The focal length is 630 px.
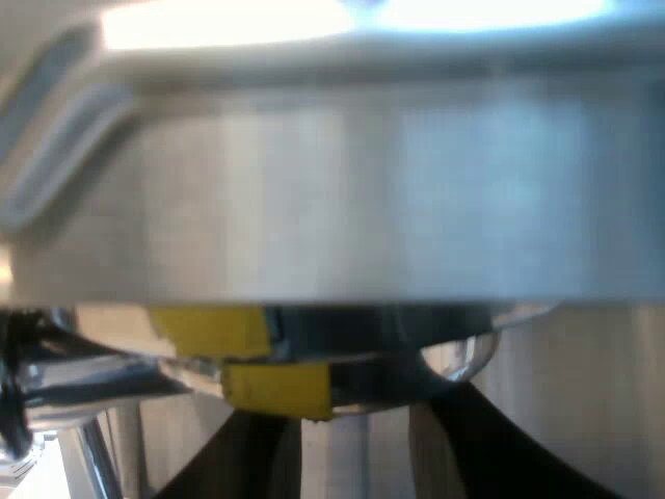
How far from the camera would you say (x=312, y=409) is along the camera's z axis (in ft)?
0.27

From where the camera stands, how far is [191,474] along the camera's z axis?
0.07m

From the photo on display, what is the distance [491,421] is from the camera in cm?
8.3

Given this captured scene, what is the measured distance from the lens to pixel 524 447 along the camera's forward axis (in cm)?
7.6

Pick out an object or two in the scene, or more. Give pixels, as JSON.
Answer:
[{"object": "machine", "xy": [334, 198]}]

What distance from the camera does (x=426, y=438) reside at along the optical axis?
9.6 centimetres

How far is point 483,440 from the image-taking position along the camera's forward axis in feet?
0.26

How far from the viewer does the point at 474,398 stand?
90 mm

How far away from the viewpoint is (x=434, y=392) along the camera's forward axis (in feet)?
0.29

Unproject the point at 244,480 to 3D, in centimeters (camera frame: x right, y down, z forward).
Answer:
(-1.1, 2.5, 7.4)
